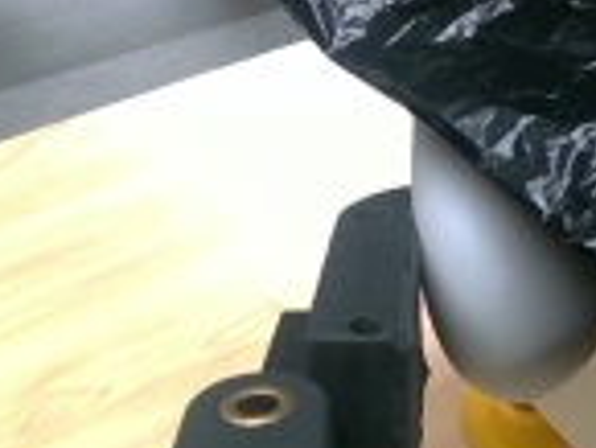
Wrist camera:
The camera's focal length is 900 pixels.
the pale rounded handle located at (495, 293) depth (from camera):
87 millimeters
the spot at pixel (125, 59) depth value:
1734 millimeters
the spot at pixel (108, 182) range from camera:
439 millimeters
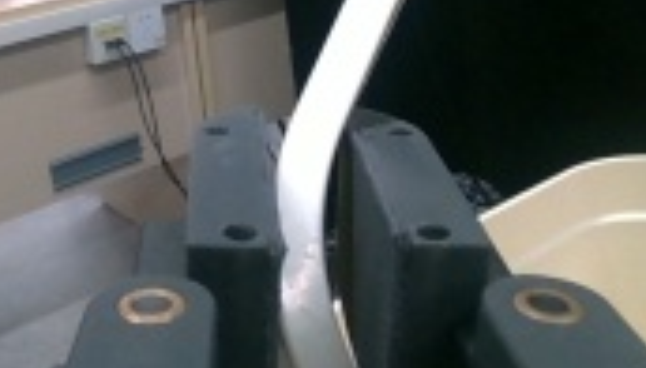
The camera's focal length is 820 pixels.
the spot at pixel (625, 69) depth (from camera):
1413 millimeters
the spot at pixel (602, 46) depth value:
1430 millimeters
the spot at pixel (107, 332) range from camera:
67 millimeters
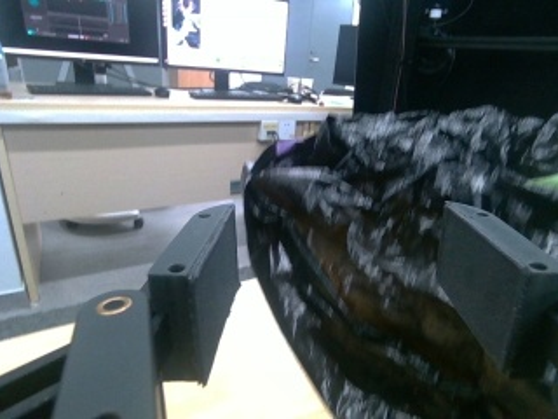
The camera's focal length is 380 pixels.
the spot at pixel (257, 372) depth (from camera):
433 millimeters
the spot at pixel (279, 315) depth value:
178 millimeters
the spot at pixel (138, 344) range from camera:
58 millimeters
